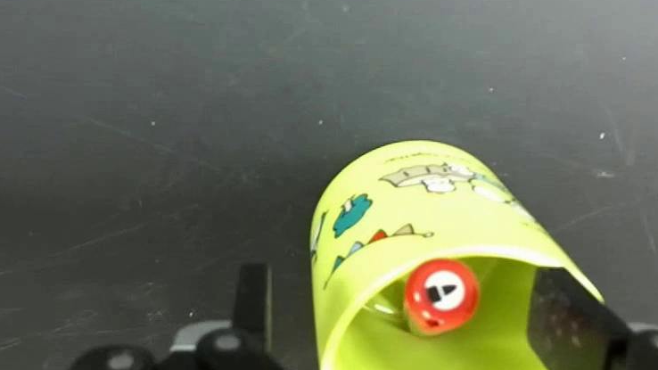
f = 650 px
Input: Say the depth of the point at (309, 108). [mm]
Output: 256 mm, roughly.
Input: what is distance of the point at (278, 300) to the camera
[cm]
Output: It's roughly 29 cm from the lens.
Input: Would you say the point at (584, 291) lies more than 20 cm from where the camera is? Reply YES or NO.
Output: NO
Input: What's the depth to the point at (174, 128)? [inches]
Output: It's 10 in away.
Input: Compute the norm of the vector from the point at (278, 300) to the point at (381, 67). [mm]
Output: Estimated: 110 mm.
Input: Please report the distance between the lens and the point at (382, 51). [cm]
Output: Estimated at 25 cm.
